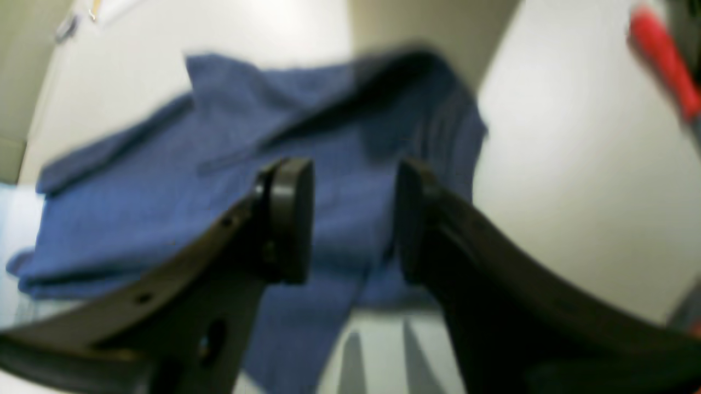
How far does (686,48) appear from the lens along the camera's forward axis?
0.19m

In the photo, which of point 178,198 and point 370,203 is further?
point 178,198

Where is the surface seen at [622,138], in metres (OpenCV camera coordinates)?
(0.180, -0.039, 0.197)

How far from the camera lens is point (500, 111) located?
23.2 cm

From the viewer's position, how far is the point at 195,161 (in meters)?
0.36

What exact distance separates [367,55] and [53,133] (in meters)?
0.59

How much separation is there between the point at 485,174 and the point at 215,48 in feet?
1.22

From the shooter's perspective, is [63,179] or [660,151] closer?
[660,151]

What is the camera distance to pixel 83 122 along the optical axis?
1.605ft

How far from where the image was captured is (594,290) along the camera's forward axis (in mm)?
184

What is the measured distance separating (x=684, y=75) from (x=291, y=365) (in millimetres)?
340

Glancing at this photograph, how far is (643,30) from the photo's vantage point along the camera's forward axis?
19.3 centimetres

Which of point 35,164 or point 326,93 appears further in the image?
point 35,164

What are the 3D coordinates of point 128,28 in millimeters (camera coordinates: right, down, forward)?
(-380, -288, 506)

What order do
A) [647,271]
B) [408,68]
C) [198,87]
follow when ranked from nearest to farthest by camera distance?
[647,271] → [408,68] → [198,87]

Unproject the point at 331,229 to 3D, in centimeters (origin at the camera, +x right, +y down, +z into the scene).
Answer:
(-1.7, 2.6, 25.0)

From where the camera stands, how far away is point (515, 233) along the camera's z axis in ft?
0.68

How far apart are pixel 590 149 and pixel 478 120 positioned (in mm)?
76

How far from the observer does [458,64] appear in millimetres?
255

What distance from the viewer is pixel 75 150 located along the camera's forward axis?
47.6 centimetres

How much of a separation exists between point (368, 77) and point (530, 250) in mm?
195

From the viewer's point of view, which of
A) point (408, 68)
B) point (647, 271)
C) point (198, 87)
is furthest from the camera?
point (198, 87)

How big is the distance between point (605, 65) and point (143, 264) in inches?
18.47
